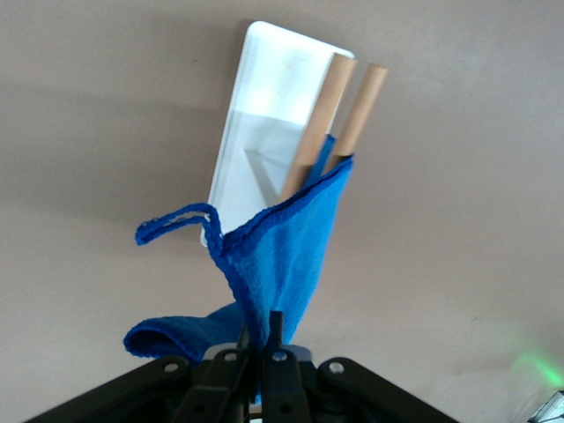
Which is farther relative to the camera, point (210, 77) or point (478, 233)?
point (478, 233)

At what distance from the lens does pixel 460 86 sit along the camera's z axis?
0.39 meters

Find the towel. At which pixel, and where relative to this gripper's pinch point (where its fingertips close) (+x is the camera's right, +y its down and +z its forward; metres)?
(282, 256), offset (0.009, -0.042, 0.004)

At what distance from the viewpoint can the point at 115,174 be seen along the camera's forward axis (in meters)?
0.34

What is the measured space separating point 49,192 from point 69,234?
51 mm

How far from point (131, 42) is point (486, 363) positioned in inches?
35.77

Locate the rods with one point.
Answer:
(356,120)

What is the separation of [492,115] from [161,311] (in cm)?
48.7

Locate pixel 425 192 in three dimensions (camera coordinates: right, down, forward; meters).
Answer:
(0.188, -0.030, 0.455)

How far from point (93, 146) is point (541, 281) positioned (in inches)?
30.59

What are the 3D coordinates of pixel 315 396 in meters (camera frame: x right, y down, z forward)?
(0.010, 0.057, 0.107)

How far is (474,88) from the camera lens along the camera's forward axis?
15.46 inches

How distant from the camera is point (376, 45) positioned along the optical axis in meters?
0.34

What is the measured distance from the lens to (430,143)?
41.6 centimetres

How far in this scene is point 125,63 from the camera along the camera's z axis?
0.29 m

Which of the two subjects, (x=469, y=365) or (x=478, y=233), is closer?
(x=478, y=233)

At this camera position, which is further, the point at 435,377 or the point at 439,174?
the point at 435,377

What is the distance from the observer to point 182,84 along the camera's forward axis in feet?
1.02

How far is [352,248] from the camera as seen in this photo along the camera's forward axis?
0.47m
